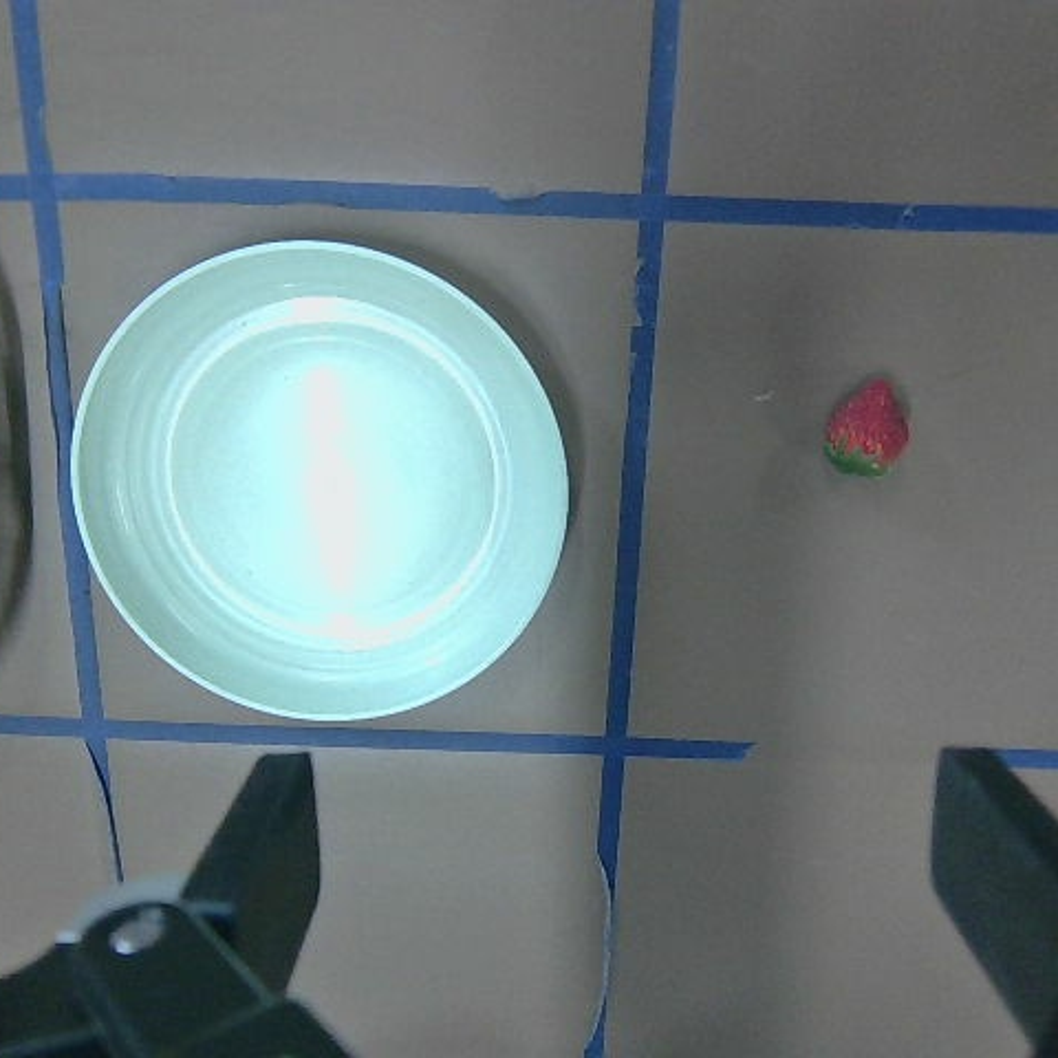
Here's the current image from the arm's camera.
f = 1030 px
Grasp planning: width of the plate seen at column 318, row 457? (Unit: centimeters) 19.7 cm
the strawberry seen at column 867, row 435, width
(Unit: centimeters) 3.4 cm
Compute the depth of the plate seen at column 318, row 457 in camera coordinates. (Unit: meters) 0.423 m
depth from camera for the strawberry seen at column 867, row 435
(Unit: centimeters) 40.1 cm
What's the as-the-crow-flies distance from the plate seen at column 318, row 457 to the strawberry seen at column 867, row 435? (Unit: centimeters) 22.0 cm
